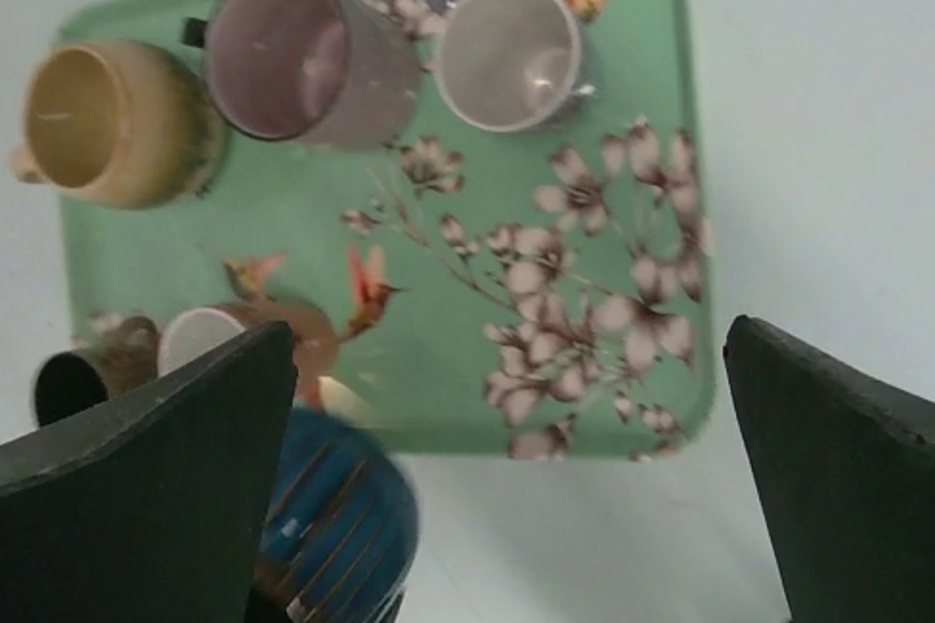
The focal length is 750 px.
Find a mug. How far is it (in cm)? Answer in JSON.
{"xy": [121, 130], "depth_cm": 40.5}
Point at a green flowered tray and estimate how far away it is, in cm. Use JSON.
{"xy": [542, 331], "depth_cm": 42.3}
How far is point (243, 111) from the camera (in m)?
0.39
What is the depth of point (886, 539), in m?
0.09
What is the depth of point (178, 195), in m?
0.46
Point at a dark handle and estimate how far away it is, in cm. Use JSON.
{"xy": [194, 27], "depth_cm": 40.5}
